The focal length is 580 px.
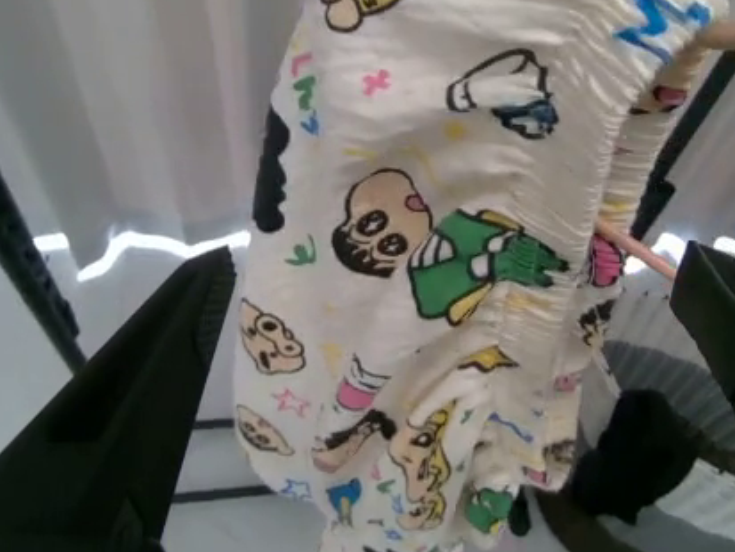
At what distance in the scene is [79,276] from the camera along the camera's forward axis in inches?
52.75

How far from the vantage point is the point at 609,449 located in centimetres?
75.3

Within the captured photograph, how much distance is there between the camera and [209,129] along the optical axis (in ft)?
3.82

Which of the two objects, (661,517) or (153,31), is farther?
(153,31)

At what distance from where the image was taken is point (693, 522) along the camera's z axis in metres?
0.82

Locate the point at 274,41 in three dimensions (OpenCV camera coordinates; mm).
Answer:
(-158, -406, 1016)

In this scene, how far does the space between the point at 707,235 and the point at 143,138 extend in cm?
144.1

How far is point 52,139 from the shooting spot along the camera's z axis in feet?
3.69

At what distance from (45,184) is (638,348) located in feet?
3.92

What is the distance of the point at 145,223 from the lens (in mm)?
1360

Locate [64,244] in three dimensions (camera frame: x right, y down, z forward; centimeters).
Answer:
(-66.1, -6.9, 131.9)

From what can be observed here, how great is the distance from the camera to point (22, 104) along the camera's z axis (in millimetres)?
1057

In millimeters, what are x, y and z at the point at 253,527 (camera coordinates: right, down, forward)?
(-207, 466, 1081)

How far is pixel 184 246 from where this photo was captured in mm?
1408

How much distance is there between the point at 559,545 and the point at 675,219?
0.91 m

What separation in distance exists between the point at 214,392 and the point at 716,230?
1364mm

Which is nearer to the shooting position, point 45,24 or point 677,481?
point 677,481

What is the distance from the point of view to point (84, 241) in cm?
131.7

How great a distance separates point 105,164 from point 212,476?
2.170 ft

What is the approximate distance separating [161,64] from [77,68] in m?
0.14

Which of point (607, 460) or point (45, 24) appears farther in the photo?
point (45, 24)
